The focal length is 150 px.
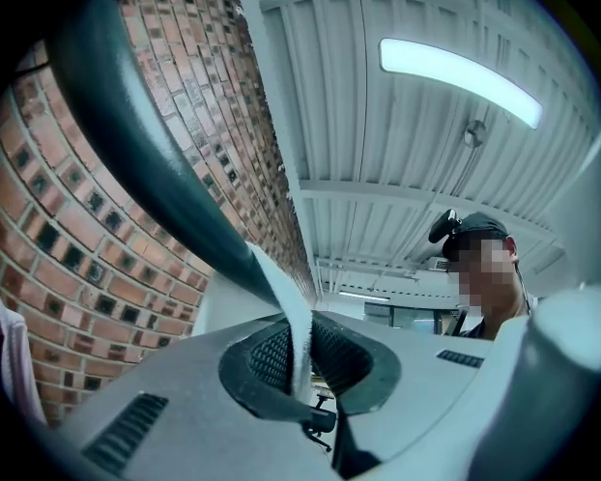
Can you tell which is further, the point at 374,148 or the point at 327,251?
the point at 327,251

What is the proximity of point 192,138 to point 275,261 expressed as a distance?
88.8 centimetres

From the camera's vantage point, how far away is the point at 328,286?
3.66 meters

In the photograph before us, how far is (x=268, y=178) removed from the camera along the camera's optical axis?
822mm

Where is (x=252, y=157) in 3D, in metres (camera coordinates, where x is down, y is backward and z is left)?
(-0.411, -0.653, 0.238)

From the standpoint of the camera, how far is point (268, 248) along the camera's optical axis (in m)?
0.95

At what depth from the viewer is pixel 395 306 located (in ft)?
11.91

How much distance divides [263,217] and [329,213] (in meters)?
1.23

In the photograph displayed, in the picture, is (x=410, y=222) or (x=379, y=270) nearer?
(x=410, y=222)

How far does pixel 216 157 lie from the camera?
0.46 metres

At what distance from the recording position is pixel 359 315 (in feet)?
11.28

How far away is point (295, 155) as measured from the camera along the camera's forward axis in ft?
4.45

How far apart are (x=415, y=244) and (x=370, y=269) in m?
0.89

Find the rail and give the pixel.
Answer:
(160,160)

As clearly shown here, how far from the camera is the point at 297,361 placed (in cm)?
8.7

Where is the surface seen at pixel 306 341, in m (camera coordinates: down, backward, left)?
(0.073, -0.093, -0.004)

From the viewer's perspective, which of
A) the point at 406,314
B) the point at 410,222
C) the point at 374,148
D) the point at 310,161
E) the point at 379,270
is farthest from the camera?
the point at 406,314

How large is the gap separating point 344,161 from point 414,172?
68.9 centimetres

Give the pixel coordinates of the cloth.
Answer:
(296, 318)
